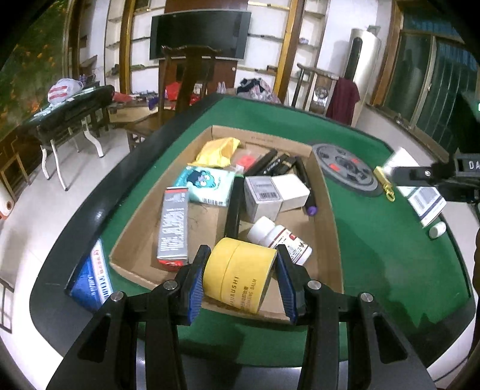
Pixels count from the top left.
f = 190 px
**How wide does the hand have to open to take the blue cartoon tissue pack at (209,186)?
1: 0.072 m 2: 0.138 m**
1: 0.072 m

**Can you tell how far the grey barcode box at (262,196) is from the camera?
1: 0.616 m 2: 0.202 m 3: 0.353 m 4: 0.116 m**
2: 0.202 m

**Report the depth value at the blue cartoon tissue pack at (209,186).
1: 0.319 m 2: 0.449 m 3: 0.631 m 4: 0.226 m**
4: 0.226 m

